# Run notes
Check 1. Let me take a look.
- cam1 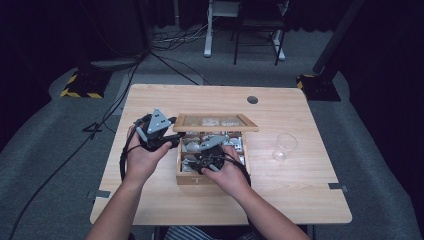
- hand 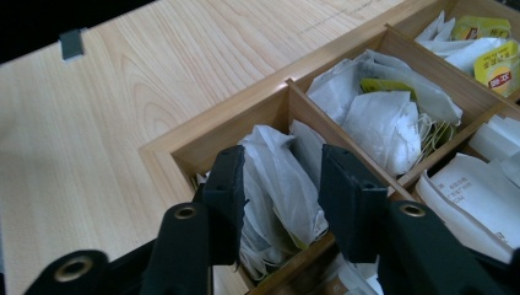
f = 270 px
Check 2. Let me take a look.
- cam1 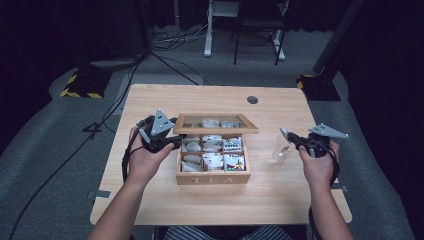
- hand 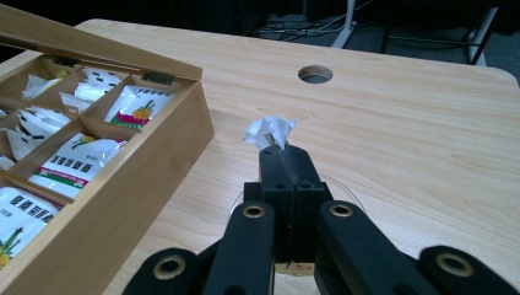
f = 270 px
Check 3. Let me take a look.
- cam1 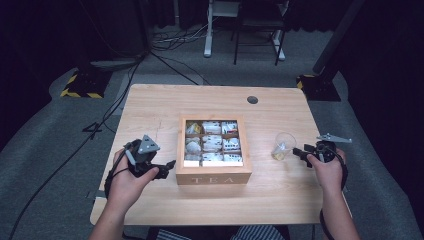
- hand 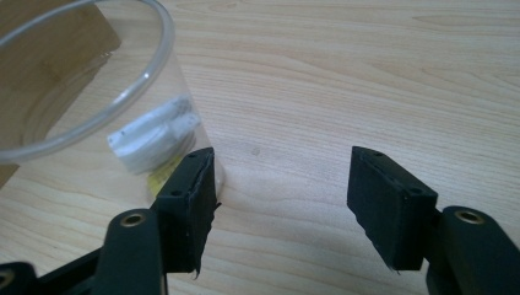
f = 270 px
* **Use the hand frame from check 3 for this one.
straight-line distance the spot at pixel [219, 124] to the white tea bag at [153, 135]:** 68 mm.
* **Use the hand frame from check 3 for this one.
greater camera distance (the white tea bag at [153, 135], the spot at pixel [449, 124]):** The spot at pixel [449, 124].
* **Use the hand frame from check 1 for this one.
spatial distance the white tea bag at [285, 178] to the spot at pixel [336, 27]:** 203 mm.
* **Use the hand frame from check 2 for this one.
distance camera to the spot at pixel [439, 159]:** 267 mm.
